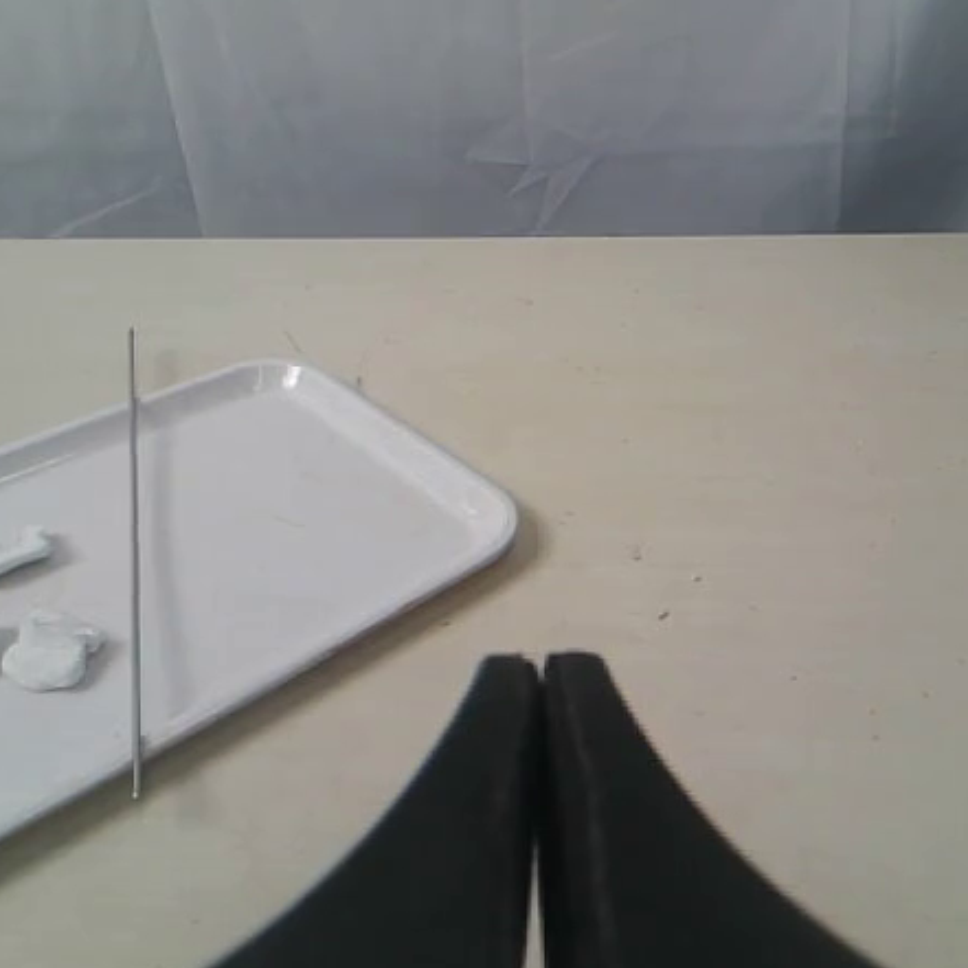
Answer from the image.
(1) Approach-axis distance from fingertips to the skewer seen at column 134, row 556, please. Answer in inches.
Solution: approx. 10.7 in
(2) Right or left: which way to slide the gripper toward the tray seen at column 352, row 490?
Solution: left
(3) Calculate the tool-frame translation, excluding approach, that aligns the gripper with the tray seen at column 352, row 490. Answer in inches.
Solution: left by 3.0 in and down by 4.0 in
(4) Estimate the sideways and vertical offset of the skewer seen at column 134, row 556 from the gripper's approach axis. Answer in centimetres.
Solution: left by 15.3 cm and down by 11.1 cm
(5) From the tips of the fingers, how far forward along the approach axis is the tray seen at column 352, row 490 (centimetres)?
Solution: approx. 31.2 cm
